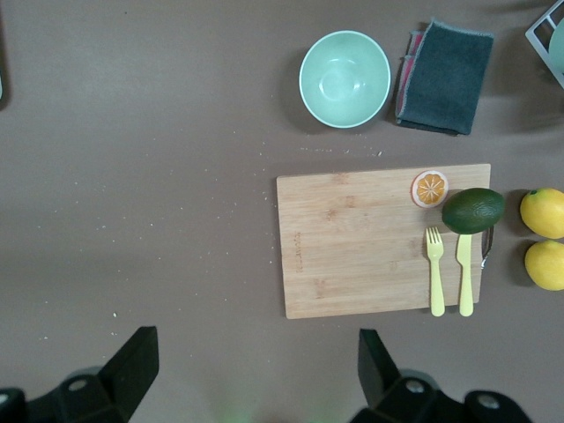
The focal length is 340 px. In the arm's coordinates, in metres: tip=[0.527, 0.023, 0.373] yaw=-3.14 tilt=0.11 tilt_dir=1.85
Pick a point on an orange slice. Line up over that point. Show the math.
Orange slice: pixel (430, 188)
Spot straight below the gripper: (267, 198)
Error right in the picture ≈ 0.247 m
Error up in the picture ≈ 0.017 m
Picture right, in the arm's axes = (cos(yaw), sin(yaw)) = (cos(-3.14), sin(-3.14)) = (-1.000, -0.002)
Picture up, in the arm's axes = (-sin(yaw), cos(yaw)) = (0.002, -1.000)
Move = error right · picture right + error up · picture up = 0.247 · (-1.000, -0.002) + 0.017 · (0.002, -1.000) = (-0.247, -0.017) m
New position = tip + move = (0.527, 0.023) + (-0.247, -0.017) = (0.280, 0.006) m
Distance to move = √((-0.247)² + (-0.017)²) = 0.248 m
Already lined up (within 0.02 m)? 0.248 ≥ 0.02, so no
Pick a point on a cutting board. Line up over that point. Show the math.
Cutting board: pixel (352, 241)
Spot straight below the gripper: (267, 198)
Error right in the picture ≈ 0.133 m
Error up in the picture ≈ -0.067 m
Picture right, in the arm's axes = (cos(yaw), sin(yaw)) = (cos(-3.14), sin(-3.14)) = (-1.000, -0.002)
Picture up, in the arm's axes = (-sin(yaw), cos(yaw)) = (0.002, -1.000)
Move = error right · picture right + error up · picture up = 0.133 · (-1.000, -0.002) + (-0.067) · (0.002, -1.000) = (-0.133, 0.067) m
New position = tip + move = (0.527, 0.023) + (-0.133, 0.067) = (0.394, 0.090) m
Distance to move = √((-0.133)² + 0.067²) = 0.149 m
Already lined up (within 0.02 m)? 0.149 ≥ 0.02, so no
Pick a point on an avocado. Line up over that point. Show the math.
Avocado: pixel (473, 209)
Spot straight below the gripper: (267, 198)
Error right in the picture ≈ 0.286 m
Error up in the picture ≈ -0.005 m
Picture right, in the arm's axes = (cos(yaw), sin(yaw)) = (cos(-3.14), sin(-3.14)) = (-1.000, -0.002)
Picture up, in the arm's axes = (-sin(yaw), cos(yaw)) = (0.002, -1.000)
Move = error right · picture right + error up · picture up = 0.286 · (-1.000, -0.002) + (-0.005) · (0.002, -1.000) = (-0.286, 0.004) m
New position = tip + move = (0.527, 0.023) + (-0.286, 0.004) = (0.241, 0.027) m
Distance to move = √((-0.286)² + 0.004²) = 0.286 m
Already lined up (within 0.02 m)? 0.286 ≥ 0.02, so no
